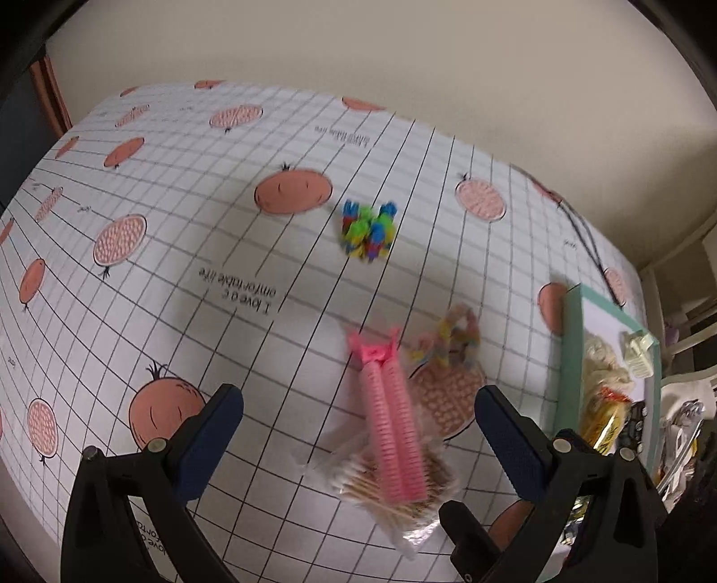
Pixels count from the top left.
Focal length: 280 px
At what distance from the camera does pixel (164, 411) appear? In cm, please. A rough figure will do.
15 cm.

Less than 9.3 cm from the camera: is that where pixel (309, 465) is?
No.

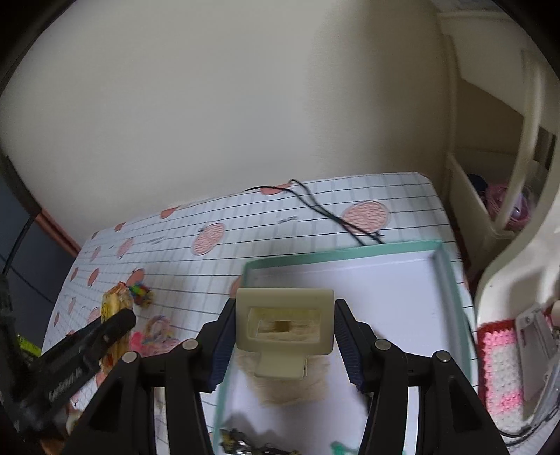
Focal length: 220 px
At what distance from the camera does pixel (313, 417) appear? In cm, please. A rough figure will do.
15 cm.

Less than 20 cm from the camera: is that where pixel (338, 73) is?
No.

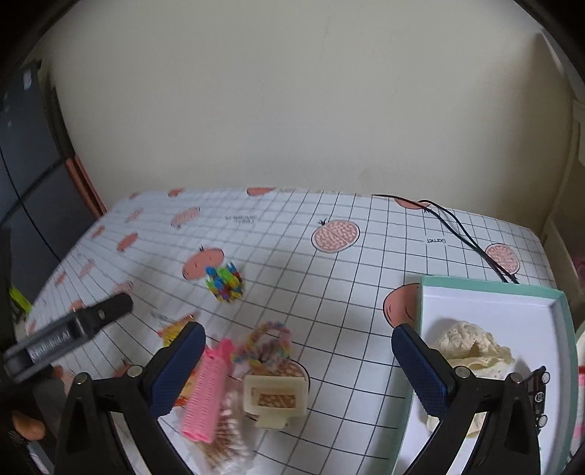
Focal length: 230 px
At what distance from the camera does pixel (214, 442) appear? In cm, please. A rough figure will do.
12 cm.

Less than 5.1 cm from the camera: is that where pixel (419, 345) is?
No.

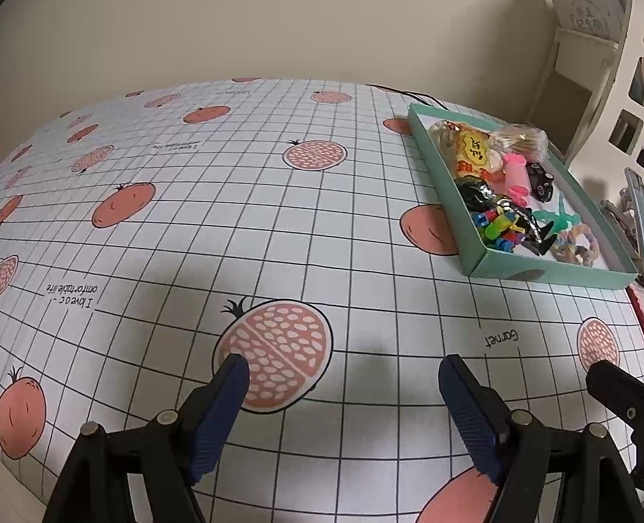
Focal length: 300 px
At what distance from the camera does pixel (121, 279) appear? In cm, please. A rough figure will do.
18 cm.

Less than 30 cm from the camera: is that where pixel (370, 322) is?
Yes.

